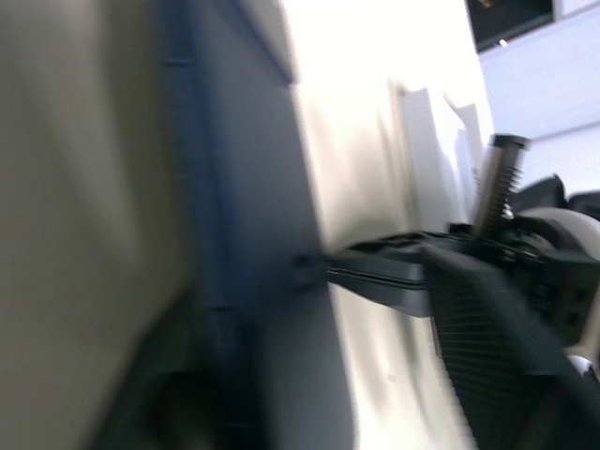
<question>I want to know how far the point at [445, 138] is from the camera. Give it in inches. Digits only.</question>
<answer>10.2</answer>
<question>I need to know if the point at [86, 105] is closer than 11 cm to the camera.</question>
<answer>yes</answer>
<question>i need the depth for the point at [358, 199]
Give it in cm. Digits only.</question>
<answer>18.2</answer>
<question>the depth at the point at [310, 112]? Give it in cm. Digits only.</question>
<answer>15.7</answer>
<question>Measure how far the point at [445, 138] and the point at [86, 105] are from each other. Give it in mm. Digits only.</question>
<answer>240</answer>
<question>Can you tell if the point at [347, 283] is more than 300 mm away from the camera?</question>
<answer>no</answer>
